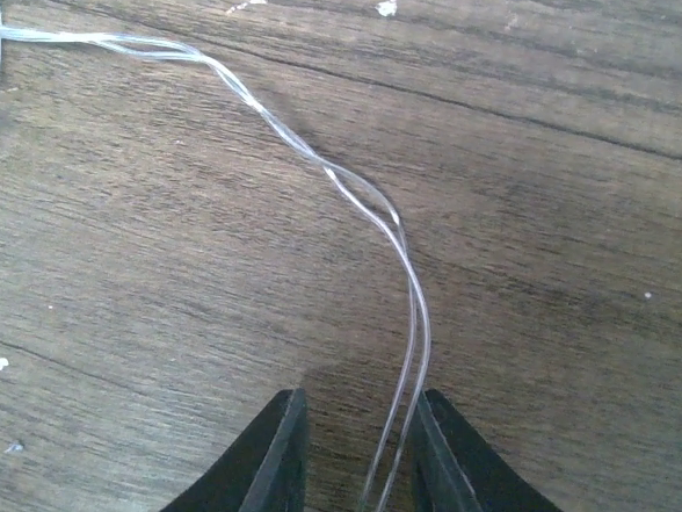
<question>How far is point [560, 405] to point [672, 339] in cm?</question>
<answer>2.9 centimetres</answer>
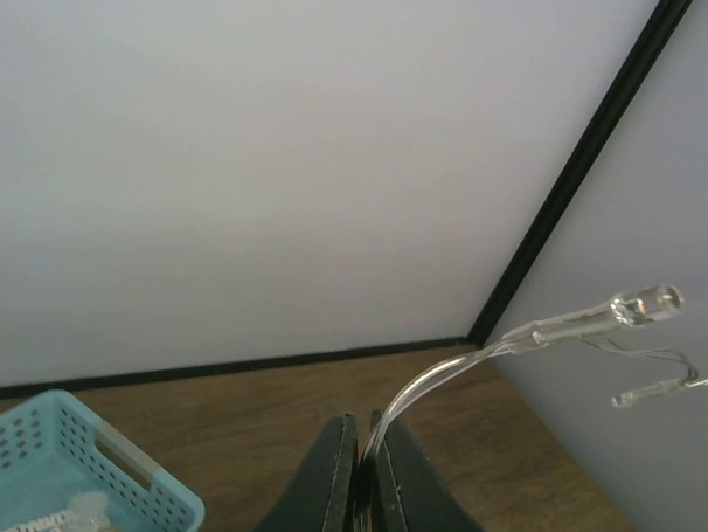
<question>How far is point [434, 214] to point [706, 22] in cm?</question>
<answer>45.1 centimetres</answer>
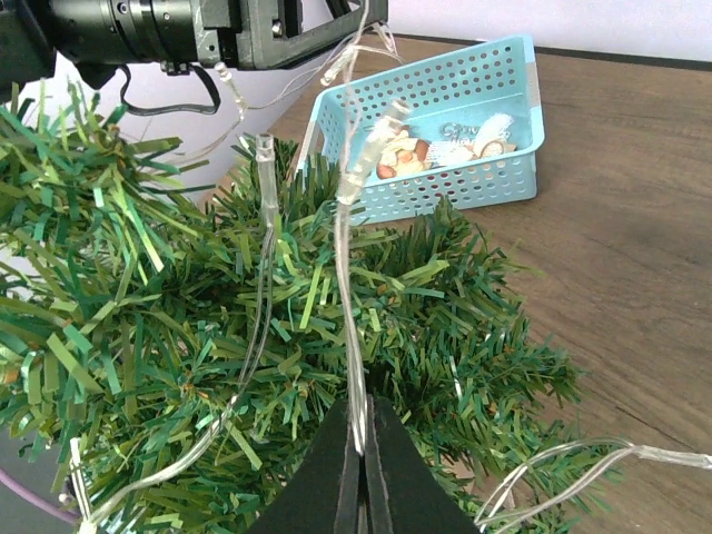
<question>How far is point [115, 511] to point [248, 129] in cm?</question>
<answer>81.8 centimetres</answer>
